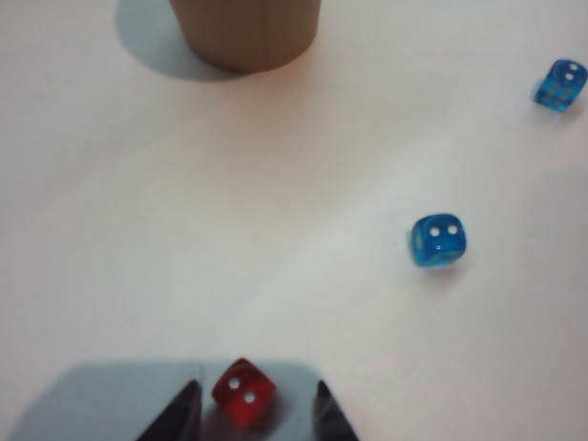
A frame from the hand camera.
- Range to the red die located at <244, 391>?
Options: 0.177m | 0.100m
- 0.100m
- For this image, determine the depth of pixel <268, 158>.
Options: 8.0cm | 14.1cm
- 14.1cm
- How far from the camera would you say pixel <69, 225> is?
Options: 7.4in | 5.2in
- 5.2in
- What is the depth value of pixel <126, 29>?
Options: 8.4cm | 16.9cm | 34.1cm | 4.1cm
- 16.9cm
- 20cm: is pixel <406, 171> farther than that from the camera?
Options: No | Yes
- No
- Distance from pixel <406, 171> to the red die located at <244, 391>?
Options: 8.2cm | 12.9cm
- 8.2cm
